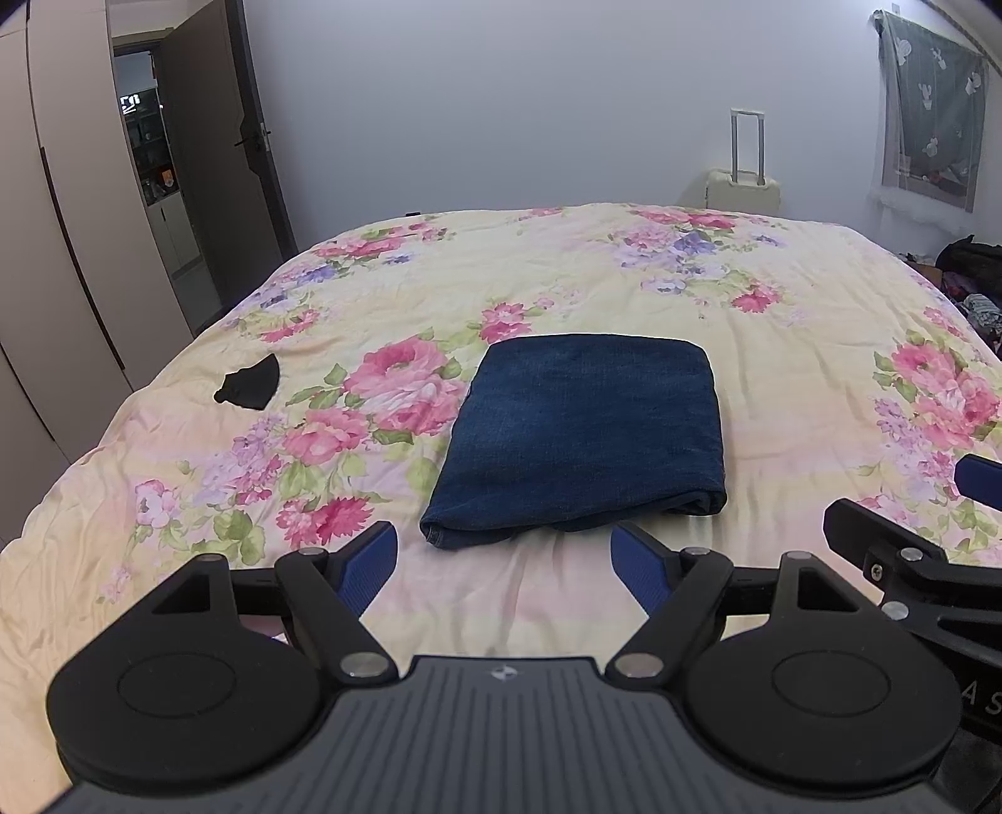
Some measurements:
> Along the viewing direction, how far away is the floral bedspread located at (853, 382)?
About 0.498 metres.
> Along the viewing direction, how far away is the black cloth located at (575, 431)?
About 0.456 metres.
> Set the gripper width for the black cloth located at (575, 431): how wide is it?
About 0.282 metres.
> What is the distance between the floral bedspread located at (853, 382) and the black cloth located at (575, 431), measured point to point?
About 0.407 metres.
